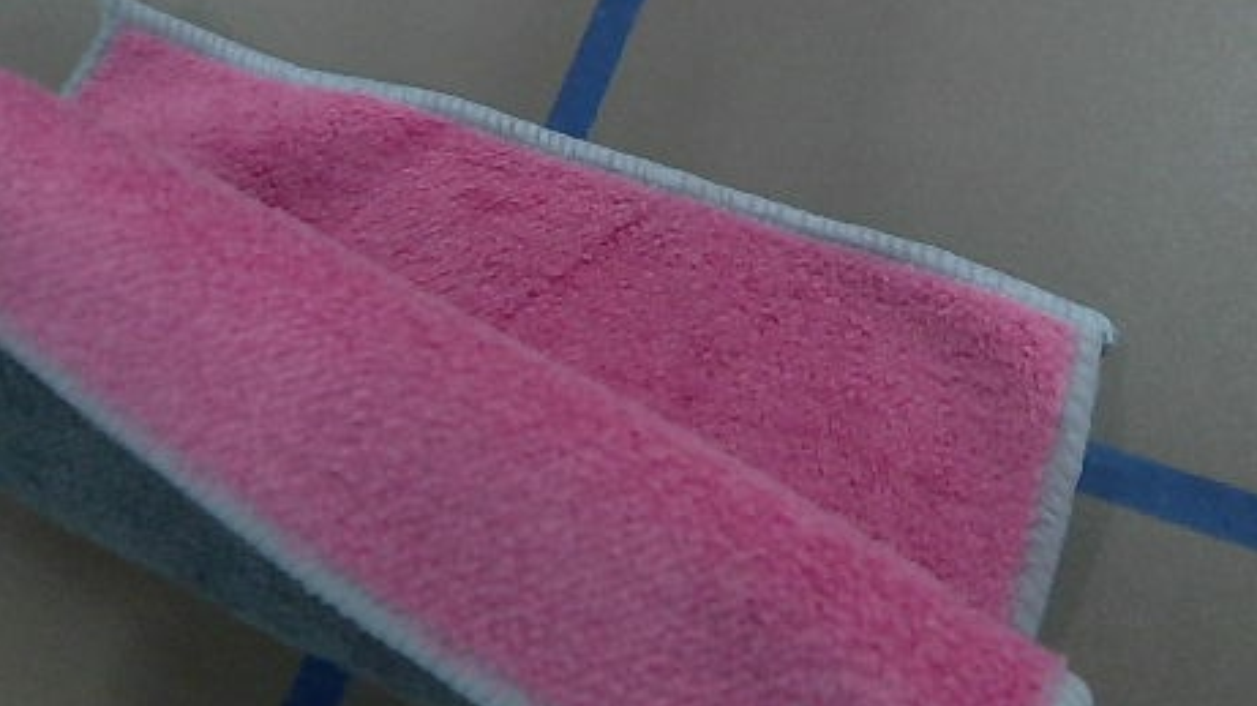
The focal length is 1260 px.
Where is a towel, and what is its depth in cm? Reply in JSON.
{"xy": [674, 475], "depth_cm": 18.6}
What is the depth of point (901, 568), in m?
0.179
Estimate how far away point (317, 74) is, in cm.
28.8
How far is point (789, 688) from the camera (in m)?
0.167
